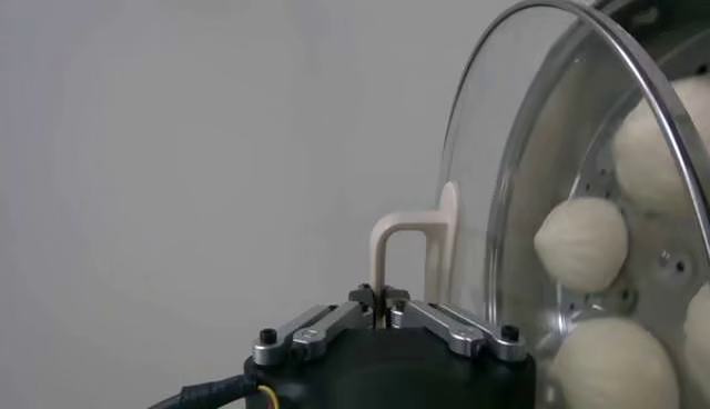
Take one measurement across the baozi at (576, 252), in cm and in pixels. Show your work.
Actual size ≈ 7.2 cm
Opposite edges: (556, 280), (612, 205)
Size in the image = √((612 − 556)² + (280 − 205)²) = 94 px
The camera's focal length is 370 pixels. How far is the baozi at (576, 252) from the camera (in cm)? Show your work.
Distance = focal length × actual size ÷ size in the image = 370 × 7.2 ÷ 94 = 28.3 cm
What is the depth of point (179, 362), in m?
0.645
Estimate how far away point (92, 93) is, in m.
0.577
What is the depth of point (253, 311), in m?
0.623
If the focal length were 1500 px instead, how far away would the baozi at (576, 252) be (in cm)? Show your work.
Distance = focal length × actual size ÷ size in the image = 1500 × 7.2 ÷ 94 = 114.9 cm
